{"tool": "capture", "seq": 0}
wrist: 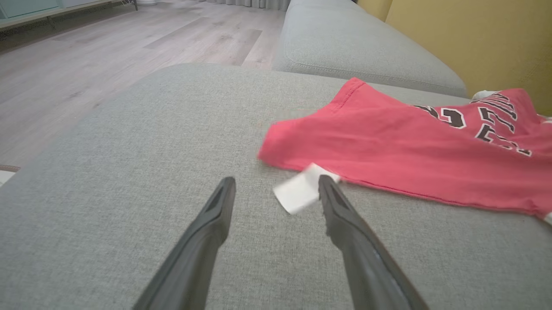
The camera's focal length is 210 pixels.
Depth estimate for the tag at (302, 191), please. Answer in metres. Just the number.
0.183

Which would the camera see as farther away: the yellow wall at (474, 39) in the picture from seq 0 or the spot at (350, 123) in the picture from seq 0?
yellow wall at (474, 39) in the picture from seq 0

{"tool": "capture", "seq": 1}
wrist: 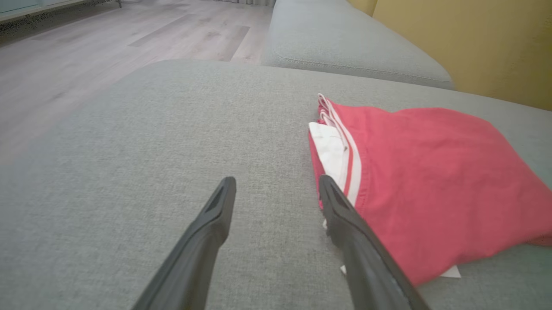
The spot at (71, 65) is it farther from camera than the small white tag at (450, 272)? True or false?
true

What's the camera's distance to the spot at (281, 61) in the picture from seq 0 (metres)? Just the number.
0.597

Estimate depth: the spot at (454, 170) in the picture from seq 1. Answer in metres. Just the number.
0.171

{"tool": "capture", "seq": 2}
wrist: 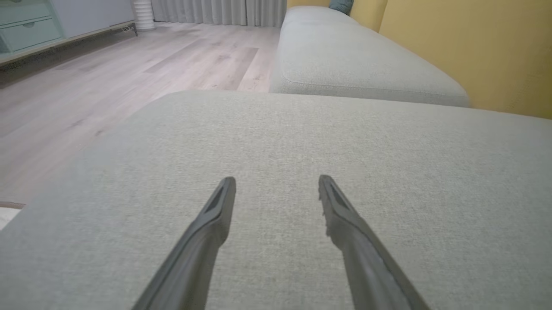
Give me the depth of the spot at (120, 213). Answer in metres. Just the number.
0.183

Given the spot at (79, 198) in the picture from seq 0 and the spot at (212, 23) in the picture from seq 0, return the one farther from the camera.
spot at (212, 23) in the picture from seq 0

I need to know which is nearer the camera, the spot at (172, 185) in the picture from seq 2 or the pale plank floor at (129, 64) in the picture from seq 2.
spot at (172, 185) in the picture from seq 2

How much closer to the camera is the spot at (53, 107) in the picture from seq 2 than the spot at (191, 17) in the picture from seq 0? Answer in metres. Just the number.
1.166

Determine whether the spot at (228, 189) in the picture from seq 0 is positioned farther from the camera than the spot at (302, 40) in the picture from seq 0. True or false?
false

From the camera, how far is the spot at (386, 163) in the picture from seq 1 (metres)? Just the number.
0.174

